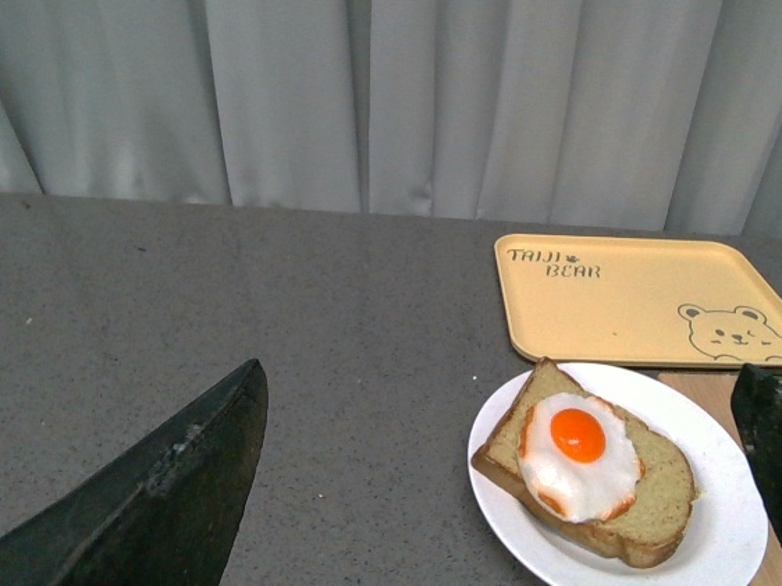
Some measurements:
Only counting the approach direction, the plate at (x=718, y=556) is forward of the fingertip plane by 0.134 m.
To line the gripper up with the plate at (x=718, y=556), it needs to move 0.164 m to the right.
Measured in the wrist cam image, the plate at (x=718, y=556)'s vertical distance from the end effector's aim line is 0.254 m down.
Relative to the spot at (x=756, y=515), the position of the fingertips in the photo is higher.
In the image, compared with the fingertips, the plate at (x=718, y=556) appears lower.
